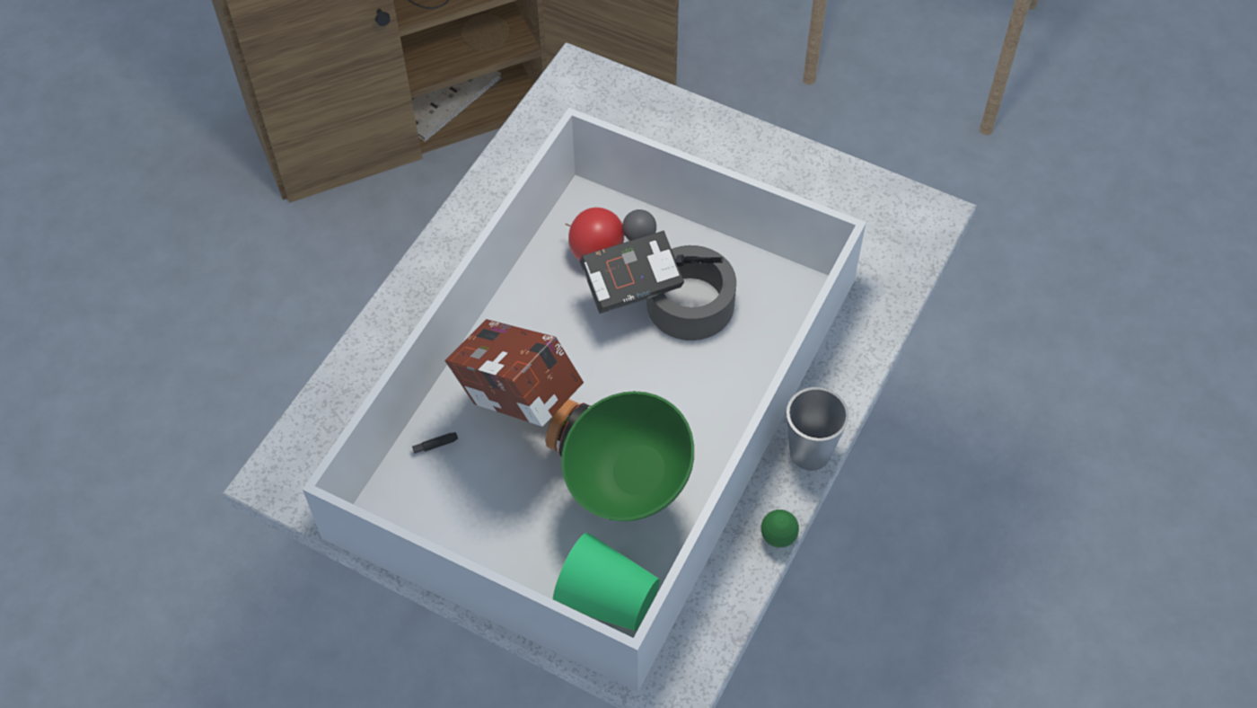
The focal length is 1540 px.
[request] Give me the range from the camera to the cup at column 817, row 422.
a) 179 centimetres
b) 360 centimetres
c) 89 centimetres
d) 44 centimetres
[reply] a
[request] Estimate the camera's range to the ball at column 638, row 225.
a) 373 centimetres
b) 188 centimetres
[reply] b
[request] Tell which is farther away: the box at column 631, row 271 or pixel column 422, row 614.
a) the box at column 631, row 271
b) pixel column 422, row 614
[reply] b
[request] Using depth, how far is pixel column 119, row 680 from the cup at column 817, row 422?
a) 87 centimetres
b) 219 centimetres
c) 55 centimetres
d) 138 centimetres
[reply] d
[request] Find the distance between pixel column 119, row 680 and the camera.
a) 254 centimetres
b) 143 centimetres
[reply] a
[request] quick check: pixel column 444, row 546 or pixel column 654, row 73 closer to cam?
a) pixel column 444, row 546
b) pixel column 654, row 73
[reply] a
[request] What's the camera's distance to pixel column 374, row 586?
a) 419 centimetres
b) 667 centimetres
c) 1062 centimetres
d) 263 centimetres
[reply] d
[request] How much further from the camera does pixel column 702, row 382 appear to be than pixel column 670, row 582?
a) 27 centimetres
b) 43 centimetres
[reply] a
